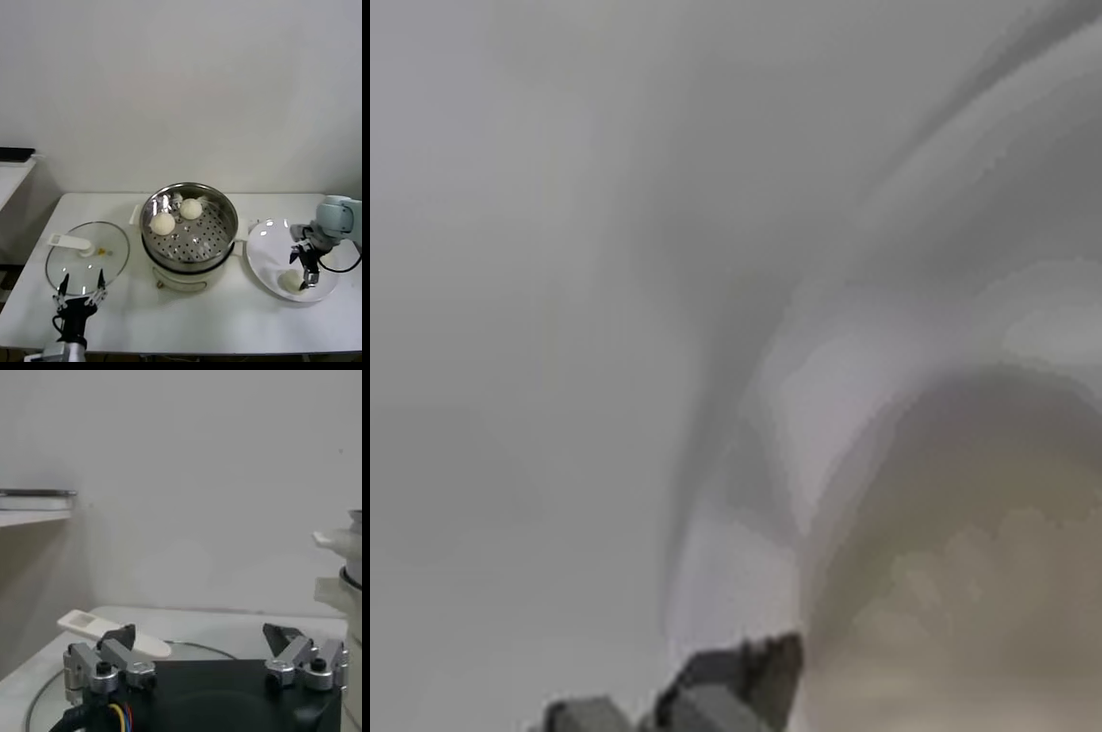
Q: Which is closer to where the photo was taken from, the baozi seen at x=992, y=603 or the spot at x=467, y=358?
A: The nearer one is the baozi seen at x=992, y=603.
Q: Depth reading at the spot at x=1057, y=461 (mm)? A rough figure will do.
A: Close to 245 millimetres.
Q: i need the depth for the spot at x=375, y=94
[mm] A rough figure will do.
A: 294 millimetres.
